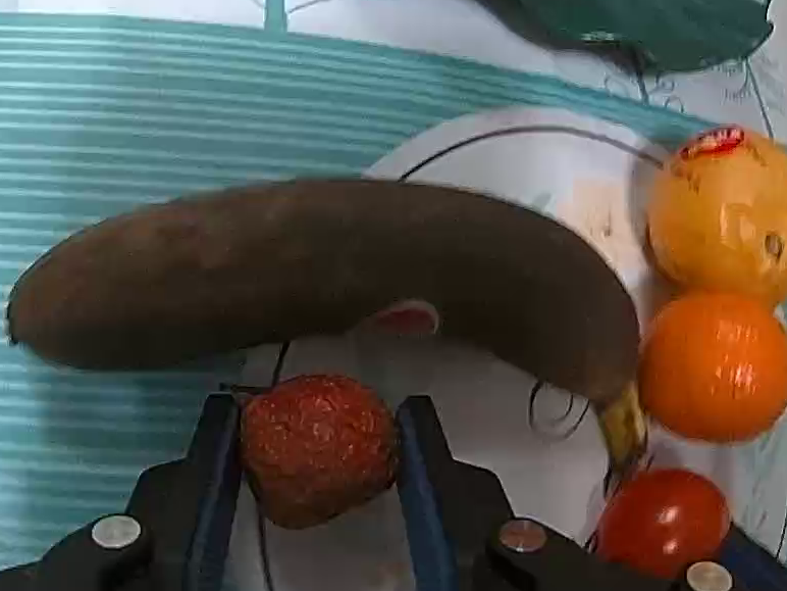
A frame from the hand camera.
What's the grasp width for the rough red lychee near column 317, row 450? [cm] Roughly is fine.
About 3cm
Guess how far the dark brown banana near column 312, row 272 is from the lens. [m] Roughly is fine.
About 0.11m
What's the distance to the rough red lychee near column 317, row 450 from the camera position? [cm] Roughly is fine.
About 10cm
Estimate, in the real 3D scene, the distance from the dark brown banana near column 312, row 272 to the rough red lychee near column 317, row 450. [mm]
About 31mm
